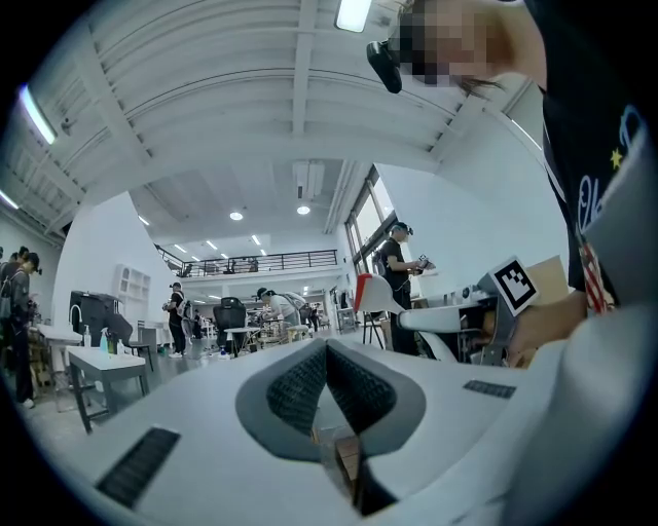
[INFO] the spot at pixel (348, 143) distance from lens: 143.7 centimeters.
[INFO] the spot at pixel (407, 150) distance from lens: 161.7 centimeters.
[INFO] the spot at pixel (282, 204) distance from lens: 639.1 centimeters.
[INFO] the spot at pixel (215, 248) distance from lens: 742.6 centimeters.
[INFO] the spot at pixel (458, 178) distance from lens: 147.9 centimeters.
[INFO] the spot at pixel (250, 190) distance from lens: 543.4 centimeters.
